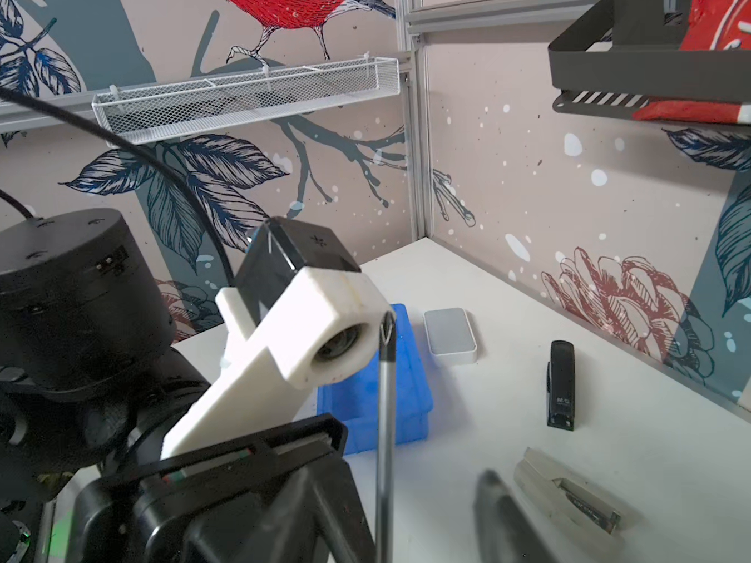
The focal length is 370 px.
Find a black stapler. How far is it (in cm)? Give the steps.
Pixel: (562, 384)
Edge pixels: (561, 340), (561, 428)
Apparent size = 428 - 340 = 88 px
Real size ~ 10.4 cm
Distance = focal length * real size / apparent size = 370 * 10.4 / 88 = 43.7 cm
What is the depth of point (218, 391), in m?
0.126
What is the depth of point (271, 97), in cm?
62.0
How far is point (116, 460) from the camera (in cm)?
15.9
